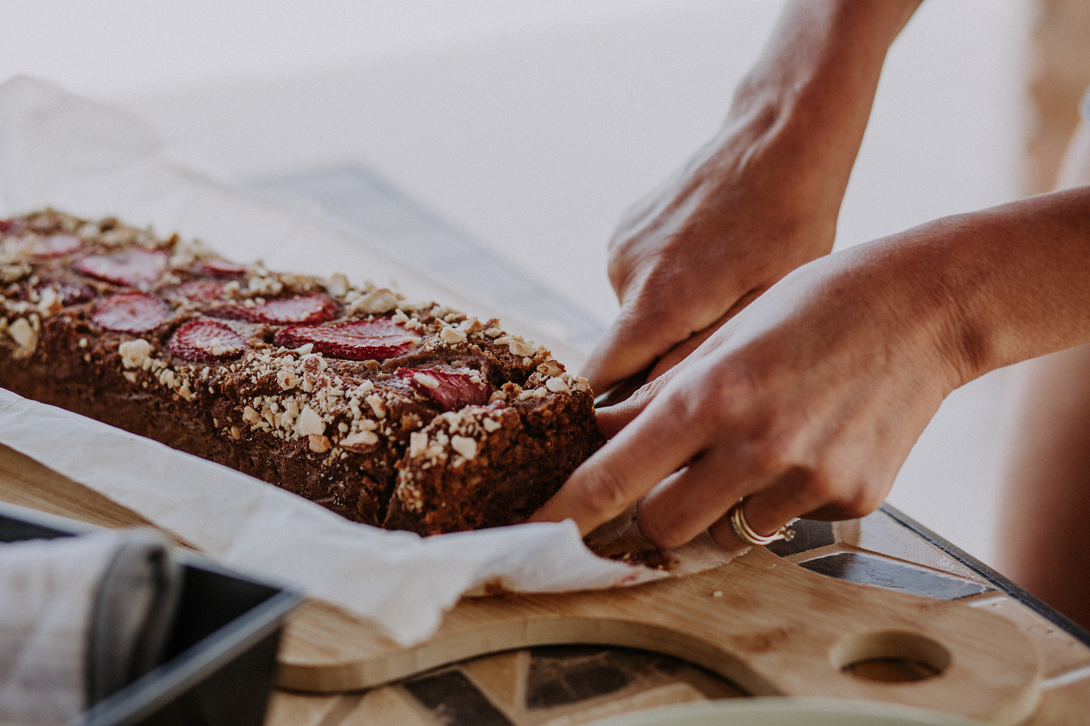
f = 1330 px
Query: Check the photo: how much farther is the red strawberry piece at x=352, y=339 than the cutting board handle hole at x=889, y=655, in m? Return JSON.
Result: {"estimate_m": 0.070}
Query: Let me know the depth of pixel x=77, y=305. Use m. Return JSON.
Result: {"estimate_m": 0.466}
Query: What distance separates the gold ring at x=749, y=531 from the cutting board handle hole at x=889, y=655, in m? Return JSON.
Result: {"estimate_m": 0.049}
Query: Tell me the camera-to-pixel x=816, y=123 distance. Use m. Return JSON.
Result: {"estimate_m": 0.449}
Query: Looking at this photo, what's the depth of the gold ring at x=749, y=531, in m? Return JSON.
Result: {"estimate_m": 0.365}
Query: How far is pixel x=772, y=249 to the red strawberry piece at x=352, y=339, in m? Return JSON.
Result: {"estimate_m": 0.142}
